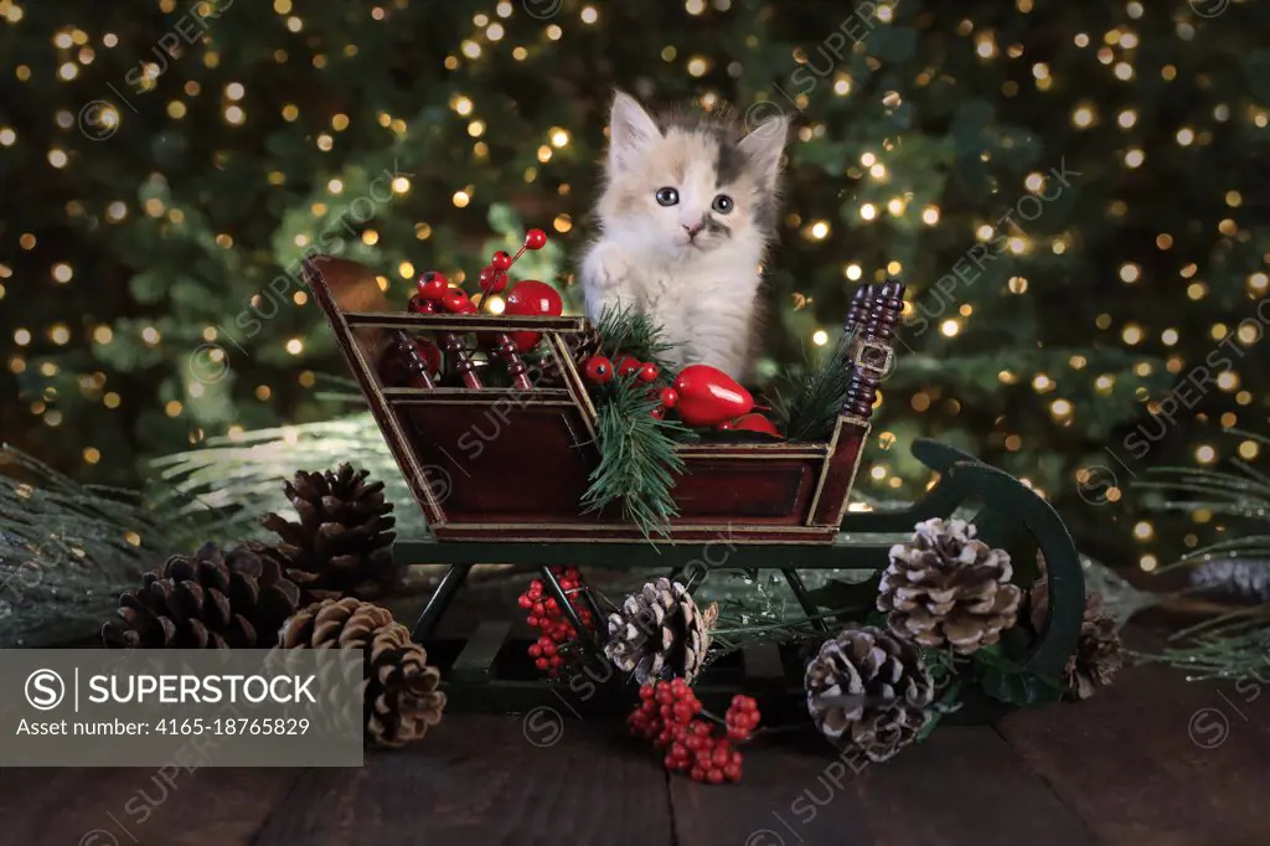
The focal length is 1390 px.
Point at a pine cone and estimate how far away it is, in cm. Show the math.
Location: (206, 602)
Opposite edges: (102, 628), (295, 584)
Apparent size = √((295 − 102)² + (628 − 584)²) = 198 px
True size ≈ 11.4 cm
Distance = focal length × true size / apparent size = 1390 × 11.4 / 198 = 80.0 cm
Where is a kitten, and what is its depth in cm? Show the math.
Location: (687, 228)
Opposite edges: (682, 114), (692, 361)
Apparent size = √((692 − 682)² + (361 − 114)²) = 247 px
True size ≈ 15.8 cm
Distance = focal length × true size / apparent size = 1390 × 15.8 / 247 = 88.9 cm
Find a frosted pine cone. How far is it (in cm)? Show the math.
Location: (868, 691)
Opposite edges: (826, 640), (910, 742)
Apparent size = √((910 − 826)² + (742 − 640)²) = 132 px
True size ≈ 7.1 cm
Distance = focal length × true size / apparent size = 1390 × 7.1 / 132 = 74.8 cm
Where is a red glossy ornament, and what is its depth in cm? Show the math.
Location: (710, 397)
Opposite edges: (674, 386), (753, 407)
Apparent size = √((753 − 674)² + (407 − 386)²) = 82 px
True size ≈ 4.8 cm
Distance = focal length × true size / apparent size = 1390 × 4.8 / 82 = 81.4 cm
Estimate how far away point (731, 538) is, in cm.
79.3
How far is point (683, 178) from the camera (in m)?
0.888
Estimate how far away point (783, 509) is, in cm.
79.9
